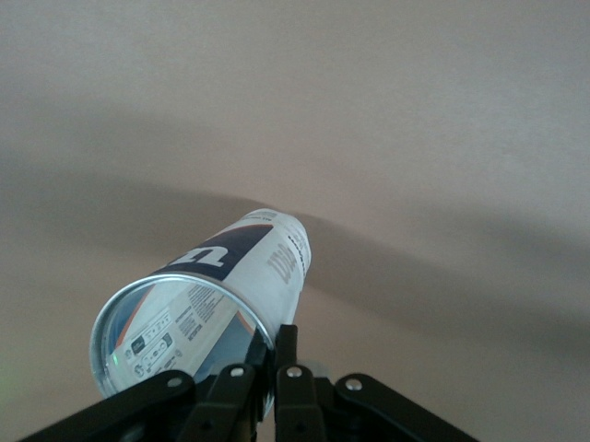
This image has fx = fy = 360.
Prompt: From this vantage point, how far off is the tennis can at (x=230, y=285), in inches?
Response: 5.5

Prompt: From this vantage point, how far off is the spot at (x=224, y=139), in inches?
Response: 13.8

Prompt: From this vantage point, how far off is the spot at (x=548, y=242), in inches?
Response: 14.3

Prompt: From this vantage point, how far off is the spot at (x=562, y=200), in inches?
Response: 13.8

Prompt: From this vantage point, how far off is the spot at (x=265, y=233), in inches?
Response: 8.5

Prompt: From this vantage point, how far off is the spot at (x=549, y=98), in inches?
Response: 12.9

